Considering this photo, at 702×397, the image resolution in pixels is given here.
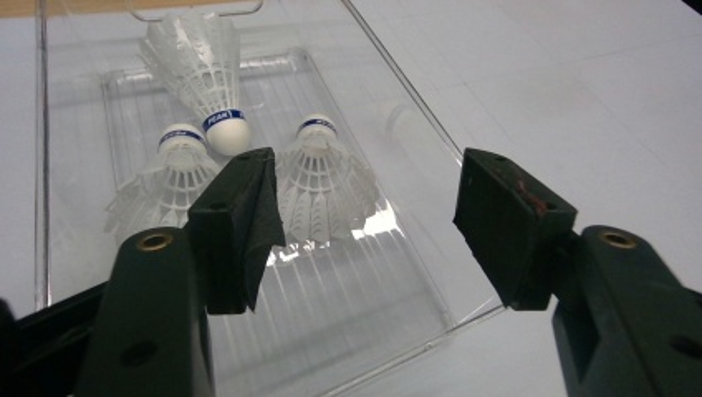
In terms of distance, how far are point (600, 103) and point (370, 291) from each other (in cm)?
29.3

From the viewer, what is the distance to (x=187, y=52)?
0.210 metres

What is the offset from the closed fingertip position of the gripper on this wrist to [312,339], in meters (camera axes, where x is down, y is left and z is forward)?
(0.076, 0.025, 0.074)

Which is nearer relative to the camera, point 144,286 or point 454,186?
point 144,286

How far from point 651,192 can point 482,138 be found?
5.46 inches

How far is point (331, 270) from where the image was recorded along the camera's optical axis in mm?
204

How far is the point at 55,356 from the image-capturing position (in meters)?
0.061

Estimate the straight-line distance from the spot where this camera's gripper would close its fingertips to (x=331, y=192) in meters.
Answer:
0.108

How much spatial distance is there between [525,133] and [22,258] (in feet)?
1.116

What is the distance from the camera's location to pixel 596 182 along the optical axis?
0.275 metres

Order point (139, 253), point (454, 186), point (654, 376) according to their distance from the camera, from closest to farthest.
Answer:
point (654, 376)
point (139, 253)
point (454, 186)

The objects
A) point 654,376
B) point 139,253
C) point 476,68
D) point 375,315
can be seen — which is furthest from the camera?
point 476,68

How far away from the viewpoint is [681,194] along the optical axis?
11.11 inches

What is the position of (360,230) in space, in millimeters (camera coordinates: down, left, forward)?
(19, -5, 220)

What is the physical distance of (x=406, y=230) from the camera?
0.739 ft

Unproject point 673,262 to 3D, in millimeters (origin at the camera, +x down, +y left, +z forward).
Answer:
(44, -221, 245)

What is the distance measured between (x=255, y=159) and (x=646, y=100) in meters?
0.407

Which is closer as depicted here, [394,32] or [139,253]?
[139,253]

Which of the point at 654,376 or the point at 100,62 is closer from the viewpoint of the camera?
the point at 654,376

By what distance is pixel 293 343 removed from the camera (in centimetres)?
18.0

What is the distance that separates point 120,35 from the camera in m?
0.282

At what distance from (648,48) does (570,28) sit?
92 mm

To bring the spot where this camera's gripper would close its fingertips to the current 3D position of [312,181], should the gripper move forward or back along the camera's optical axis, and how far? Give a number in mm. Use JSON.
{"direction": "forward", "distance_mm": 106}

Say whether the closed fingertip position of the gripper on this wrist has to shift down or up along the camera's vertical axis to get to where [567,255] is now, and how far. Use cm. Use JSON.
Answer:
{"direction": "down", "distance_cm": 1.7}

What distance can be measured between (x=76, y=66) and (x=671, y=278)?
1.108 feet

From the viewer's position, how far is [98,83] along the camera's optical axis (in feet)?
0.825

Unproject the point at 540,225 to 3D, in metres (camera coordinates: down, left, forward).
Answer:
(0.006, -0.041, 0.078)
